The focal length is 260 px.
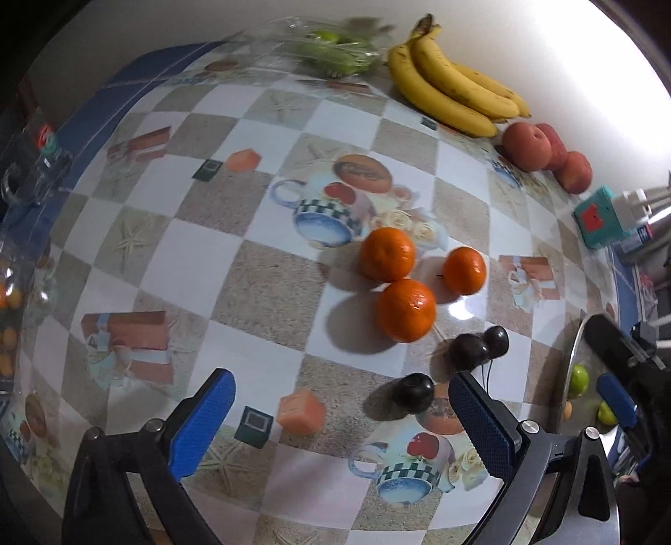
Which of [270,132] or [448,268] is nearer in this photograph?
[448,268]

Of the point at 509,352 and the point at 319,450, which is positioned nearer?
the point at 319,450

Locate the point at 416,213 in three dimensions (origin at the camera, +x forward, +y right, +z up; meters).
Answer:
(0.202, 0.065, 0.069)

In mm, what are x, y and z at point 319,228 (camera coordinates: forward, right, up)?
(184, -15, 49)

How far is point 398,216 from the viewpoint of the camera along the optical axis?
0.650ft

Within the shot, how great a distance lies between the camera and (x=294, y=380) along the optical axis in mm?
154

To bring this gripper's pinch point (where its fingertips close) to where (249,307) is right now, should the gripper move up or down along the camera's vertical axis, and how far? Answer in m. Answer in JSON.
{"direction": "up", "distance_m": 0.027}

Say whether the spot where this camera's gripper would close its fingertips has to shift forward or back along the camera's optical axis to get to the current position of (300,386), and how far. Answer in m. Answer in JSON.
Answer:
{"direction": "forward", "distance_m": 0.023}

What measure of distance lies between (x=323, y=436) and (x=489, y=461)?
109 mm

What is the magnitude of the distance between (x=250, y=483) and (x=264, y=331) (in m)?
0.106

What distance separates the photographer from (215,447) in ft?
0.432

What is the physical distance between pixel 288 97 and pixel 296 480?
13.61 inches

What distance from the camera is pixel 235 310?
0.159 m

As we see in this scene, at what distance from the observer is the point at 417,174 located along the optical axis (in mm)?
213

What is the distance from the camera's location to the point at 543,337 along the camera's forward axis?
0.649ft

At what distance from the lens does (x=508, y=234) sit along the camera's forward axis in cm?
21.8

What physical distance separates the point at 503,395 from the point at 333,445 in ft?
0.482

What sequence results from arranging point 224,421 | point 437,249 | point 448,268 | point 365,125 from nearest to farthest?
point 224,421 → point 448,268 → point 437,249 → point 365,125

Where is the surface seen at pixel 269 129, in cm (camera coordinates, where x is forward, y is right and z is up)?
(20.0, -6.7, 15.7)

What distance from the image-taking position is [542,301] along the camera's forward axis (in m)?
0.208

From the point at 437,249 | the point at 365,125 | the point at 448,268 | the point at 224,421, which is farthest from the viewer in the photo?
the point at 365,125

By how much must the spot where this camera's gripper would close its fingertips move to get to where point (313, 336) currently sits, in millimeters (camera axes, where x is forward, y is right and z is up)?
(33, -16, 9)

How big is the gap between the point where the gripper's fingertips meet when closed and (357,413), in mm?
49

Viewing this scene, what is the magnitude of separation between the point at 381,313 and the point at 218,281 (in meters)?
0.109

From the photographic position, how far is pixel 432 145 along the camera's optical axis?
228mm

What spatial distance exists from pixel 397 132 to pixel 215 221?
197 millimetres
